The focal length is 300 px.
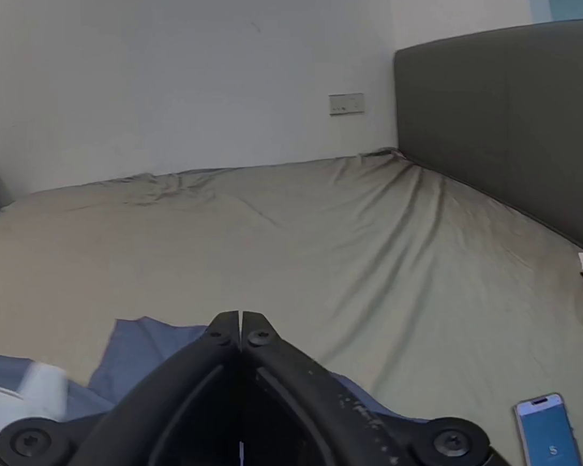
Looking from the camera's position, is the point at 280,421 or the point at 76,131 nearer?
the point at 280,421

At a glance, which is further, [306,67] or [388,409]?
[306,67]

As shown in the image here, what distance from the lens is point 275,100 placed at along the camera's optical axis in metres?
1.276

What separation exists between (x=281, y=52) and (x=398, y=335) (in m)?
1.227

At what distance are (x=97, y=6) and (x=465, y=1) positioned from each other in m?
1.541

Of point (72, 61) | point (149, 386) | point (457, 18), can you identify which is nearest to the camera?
point (149, 386)

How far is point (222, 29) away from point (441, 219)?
3.773 feet

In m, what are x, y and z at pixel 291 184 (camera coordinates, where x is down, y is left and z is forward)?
(-0.177, 0.000, 1.102)

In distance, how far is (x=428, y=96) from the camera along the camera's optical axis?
104.1 cm

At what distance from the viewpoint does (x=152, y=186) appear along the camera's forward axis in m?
1.178

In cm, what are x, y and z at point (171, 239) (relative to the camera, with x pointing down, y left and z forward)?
(2.3, 30.9, 74.8)

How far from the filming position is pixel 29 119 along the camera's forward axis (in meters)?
1.079

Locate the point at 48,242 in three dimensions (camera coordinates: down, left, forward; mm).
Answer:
(59, 724, 723)

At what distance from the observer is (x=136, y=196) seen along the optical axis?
107.2cm

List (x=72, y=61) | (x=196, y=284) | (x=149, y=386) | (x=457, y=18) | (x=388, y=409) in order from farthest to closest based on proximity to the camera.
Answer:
(x=72, y=61), (x=457, y=18), (x=196, y=284), (x=388, y=409), (x=149, y=386)

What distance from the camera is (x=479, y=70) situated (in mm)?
726

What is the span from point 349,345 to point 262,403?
1.220ft

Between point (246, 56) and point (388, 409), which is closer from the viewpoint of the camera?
point (388, 409)

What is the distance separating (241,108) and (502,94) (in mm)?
1040

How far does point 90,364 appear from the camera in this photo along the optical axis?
367 millimetres

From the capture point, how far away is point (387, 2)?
1.140m

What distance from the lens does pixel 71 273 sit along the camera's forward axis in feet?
1.919

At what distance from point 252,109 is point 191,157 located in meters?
0.360
